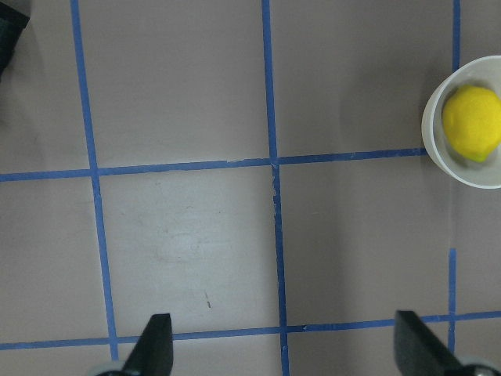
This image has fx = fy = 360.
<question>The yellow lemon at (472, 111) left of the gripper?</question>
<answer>No</answer>
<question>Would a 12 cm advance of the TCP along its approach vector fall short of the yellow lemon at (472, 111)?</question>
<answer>Yes</answer>
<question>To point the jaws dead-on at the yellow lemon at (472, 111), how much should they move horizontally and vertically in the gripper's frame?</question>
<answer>Right 24.2 cm; up 11.8 cm</answer>
